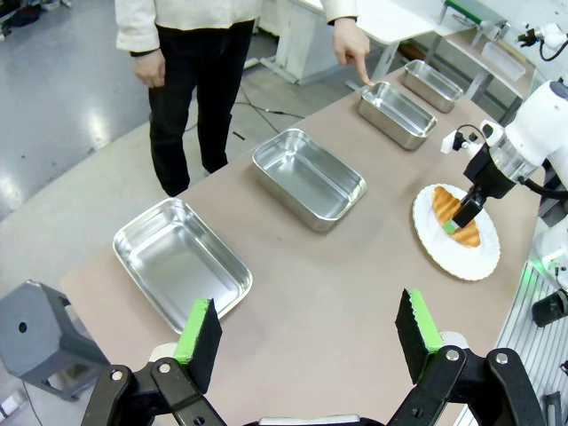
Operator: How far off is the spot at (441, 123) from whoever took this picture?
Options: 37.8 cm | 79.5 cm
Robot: 79.5 cm
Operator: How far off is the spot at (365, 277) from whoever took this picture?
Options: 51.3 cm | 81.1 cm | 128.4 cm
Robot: 51.3 cm
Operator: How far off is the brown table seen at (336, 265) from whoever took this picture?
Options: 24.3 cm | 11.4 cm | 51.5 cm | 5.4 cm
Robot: 51.5 cm
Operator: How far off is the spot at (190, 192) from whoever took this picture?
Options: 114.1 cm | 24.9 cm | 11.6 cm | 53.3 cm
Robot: 53.3 cm
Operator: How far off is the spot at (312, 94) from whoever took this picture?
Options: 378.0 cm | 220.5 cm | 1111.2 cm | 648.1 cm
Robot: 220.5 cm
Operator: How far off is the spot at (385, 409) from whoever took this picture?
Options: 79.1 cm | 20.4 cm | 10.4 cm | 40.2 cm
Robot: 40.2 cm
